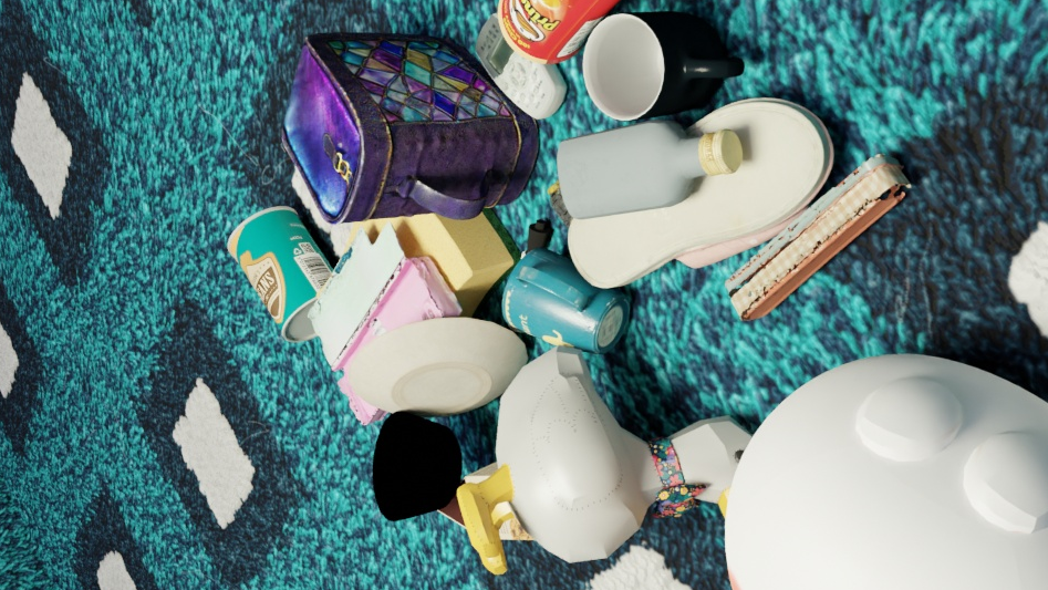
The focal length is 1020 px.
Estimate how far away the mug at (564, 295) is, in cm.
97.1
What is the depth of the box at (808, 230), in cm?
80.9
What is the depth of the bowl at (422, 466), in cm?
108.5
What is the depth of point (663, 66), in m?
0.788
